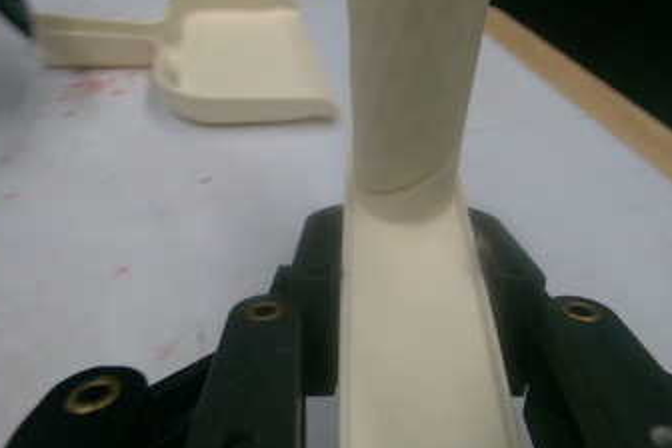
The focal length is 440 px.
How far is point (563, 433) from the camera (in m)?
0.063
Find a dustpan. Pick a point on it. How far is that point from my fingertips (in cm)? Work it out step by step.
Where the fingertips would meet: at (397, 257), depth ~ 11.2 cm
Dustpan: at (227, 55), depth ~ 31.0 cm
Forward = object depth - fingertip depth = 31.0 - 11.2 = 19.8 cm
Right of the fingertips ~ -10.6 cm
Down from the fingertips ~ -13.3 cm
Straight-line distance = sqrt(forward**2 + right**2 + down**2) = sqrt(19.8**2 + (-10.6)**2 + (-13.3)**2) = 26.1 cm
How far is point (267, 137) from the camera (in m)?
0.252
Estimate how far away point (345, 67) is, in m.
0.325
